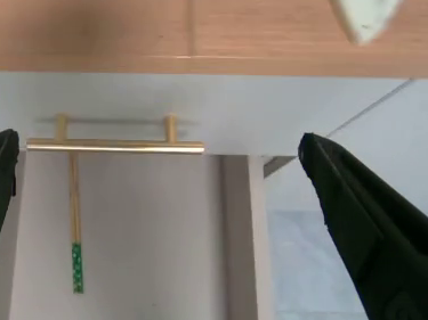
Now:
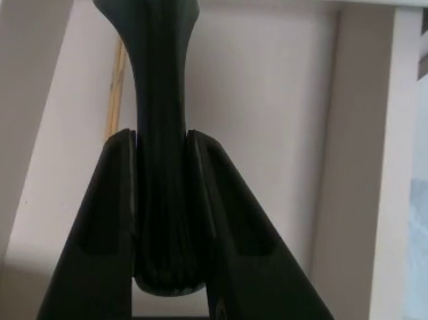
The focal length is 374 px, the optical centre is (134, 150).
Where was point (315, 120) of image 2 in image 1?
[219, 197]
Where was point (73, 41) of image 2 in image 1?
[32, 158]
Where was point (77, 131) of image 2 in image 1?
[46, 230]
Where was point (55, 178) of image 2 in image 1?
[35, 271]
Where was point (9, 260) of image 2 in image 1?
out of view
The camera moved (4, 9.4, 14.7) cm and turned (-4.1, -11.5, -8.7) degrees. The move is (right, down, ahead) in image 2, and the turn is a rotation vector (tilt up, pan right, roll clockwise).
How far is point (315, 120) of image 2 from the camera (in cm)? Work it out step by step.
Match in image 1: (219, 197)
Lens distortion: small
Without the rotation = (219, 197) rotated by (4.1, 11.5, 8.7) degrees = (295, 191)
Shift in y = 191 − 120 = 71 px
Pixels from centre = 191 − 150 = 41 px
Depth = (focal length × move down − pixels from centre × move ahead) / shift = (374 × 9.4 − 41 × 14.7) / 71 = (3515.6 − 602.7) / 71 = 2912.9 / 71 = 41.0 cm
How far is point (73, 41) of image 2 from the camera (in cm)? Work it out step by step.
Match in image 1: (32, 158)
Lens distortion: small
Without the rotation = (32, 158) rotated by (4.1, 11.5, 8.7) degrees = (111, 122)
Shift in y = 122 − 41 = 81 px
Pixels from centre = 122 − 150 = -28 px
Depth = (focal length × move down − pixels from centre × move ahead) / shift = (374 × 9.4 − (-28) × 14.7) / 81 = (3515.6 − (-411.6)) / 81 = 3927.2 / 81 = 48.5 cm
